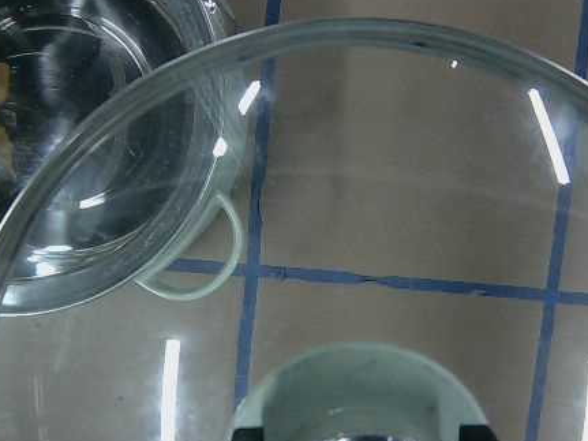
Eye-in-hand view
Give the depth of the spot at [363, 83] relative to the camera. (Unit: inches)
Approximately 18.7 inches
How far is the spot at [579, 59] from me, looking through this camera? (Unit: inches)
Approximately 18.7 inches
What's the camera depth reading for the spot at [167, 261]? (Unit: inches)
Approximately 14.5 inches
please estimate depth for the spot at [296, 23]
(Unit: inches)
Approximately 7.1 inches
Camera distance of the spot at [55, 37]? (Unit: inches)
Approximately 17.3 inches
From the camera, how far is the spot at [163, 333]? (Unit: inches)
Approximately 19.2 inches
